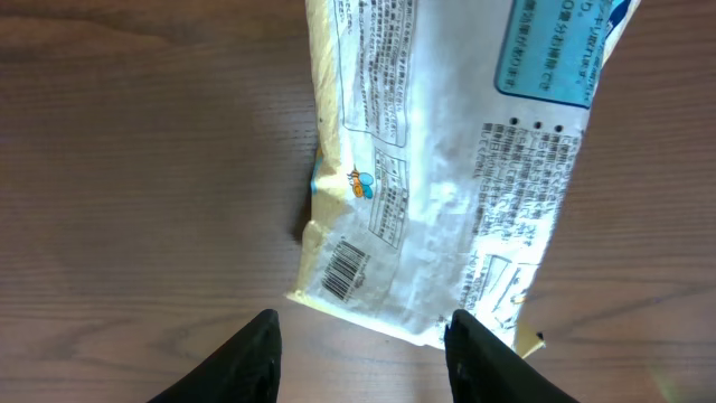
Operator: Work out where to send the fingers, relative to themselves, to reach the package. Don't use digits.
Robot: right by one inch / up by two inches / forward by two inches
